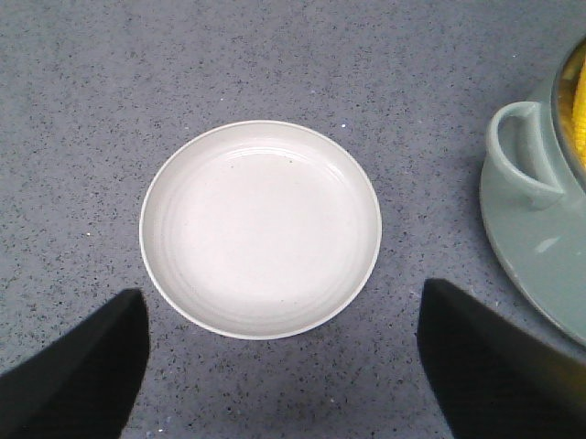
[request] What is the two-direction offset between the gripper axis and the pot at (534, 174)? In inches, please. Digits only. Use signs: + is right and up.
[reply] (+6.5, -0.8)
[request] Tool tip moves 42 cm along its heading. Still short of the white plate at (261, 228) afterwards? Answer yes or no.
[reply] No.
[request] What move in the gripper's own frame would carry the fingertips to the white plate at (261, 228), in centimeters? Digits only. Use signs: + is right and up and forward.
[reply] (-1.4, -9.1, +24.8)
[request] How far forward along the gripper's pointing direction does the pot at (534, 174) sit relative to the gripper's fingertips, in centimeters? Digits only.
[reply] 17.8
